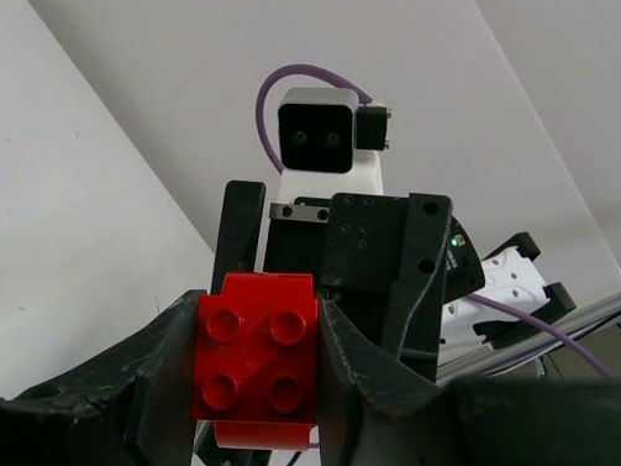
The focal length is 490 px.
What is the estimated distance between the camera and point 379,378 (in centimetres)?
8.3

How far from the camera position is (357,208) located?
0.26 m

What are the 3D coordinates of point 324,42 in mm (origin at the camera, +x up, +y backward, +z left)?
(294, -764, -20)

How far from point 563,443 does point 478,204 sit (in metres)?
0.82

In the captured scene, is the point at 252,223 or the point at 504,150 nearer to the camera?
the point at 252,223

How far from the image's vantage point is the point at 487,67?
29.27 inches

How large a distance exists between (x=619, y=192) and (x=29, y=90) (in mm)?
874

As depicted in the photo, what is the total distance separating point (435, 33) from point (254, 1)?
0.28 meters

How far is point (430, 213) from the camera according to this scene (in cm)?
23.8

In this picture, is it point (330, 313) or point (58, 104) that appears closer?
point (330, 313)

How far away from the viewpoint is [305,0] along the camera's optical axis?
0.75 metres

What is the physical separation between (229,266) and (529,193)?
0.69 meters

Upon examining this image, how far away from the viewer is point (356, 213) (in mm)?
254

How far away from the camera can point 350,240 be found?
0.25 metres

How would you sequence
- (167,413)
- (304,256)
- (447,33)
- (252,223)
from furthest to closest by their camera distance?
(447,33) > (304,256) > (252,223) > (167,413)

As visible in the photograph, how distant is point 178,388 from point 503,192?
30.51 inches

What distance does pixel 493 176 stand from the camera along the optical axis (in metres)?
0.79

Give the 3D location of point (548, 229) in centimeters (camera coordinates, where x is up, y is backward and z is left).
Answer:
(0.5, -80.4, -38.2)

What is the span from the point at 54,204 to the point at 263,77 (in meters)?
0.39

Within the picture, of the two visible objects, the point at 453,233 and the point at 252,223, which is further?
the point at 453,233

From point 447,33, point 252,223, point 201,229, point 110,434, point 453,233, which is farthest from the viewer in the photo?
point 201,229

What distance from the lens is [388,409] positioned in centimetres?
6.0

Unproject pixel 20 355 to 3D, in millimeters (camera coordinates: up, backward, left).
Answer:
(-111, -418, 264)
